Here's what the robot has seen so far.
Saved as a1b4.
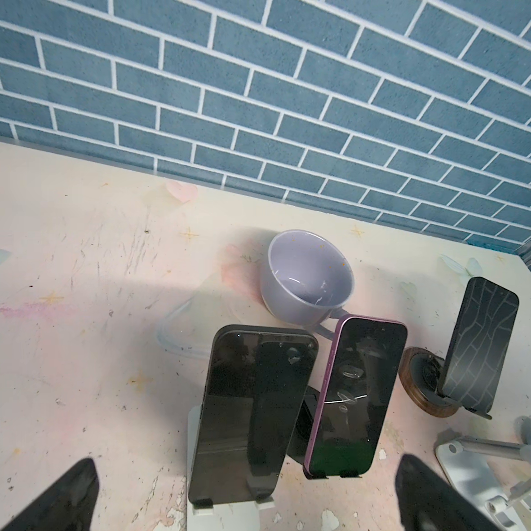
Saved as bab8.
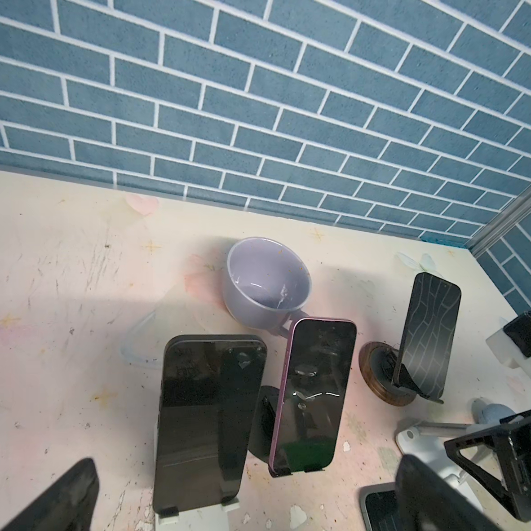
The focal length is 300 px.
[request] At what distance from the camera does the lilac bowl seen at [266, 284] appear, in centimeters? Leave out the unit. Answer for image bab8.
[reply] 45.6
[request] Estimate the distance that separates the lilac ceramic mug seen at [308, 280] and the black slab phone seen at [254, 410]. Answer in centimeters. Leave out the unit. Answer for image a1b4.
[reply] 26.0
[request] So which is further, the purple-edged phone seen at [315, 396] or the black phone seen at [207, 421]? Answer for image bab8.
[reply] purple-edged phone
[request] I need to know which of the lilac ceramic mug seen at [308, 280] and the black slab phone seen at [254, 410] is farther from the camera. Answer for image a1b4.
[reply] lilac ceramic mug
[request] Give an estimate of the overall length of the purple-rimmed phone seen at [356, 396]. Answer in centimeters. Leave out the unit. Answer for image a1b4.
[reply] 14.5
